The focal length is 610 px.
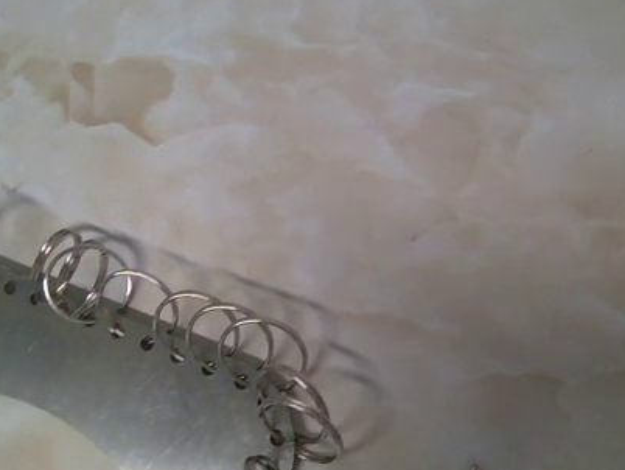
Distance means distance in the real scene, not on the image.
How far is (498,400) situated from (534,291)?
2.8 centimetres

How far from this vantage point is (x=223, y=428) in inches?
6.29

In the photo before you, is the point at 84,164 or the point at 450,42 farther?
the point at 84,164

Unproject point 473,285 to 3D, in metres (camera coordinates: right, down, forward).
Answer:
(0.040, 0.013, 0.151)

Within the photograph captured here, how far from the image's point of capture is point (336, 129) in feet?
0.575

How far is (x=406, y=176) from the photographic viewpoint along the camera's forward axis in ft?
0.541

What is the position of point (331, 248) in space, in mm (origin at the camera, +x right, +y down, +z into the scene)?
(5, 4, 165)

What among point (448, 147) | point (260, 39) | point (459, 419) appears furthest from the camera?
point (260, 39)

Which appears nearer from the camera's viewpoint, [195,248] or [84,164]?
[195,248]

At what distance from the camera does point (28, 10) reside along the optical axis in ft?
0.740

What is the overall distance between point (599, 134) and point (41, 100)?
0.173 metres

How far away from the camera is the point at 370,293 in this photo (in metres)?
0.158

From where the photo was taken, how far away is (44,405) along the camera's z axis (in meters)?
0.178

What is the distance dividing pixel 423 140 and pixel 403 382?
6.5 centimetres

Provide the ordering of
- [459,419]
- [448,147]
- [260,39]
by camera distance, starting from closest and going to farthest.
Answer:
[459,419], [448,147], [260,39]

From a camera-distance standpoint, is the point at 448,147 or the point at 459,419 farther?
the point at 448,147

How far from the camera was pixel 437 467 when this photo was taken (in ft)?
0.461

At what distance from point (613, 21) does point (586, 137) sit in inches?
1.33

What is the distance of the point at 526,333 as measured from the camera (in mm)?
143

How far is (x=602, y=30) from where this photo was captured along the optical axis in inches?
6.29

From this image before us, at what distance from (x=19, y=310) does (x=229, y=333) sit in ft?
0.227

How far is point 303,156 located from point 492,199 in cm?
5.4

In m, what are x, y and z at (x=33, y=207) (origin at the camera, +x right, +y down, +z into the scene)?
(-0.087, -0.008, 0.200)
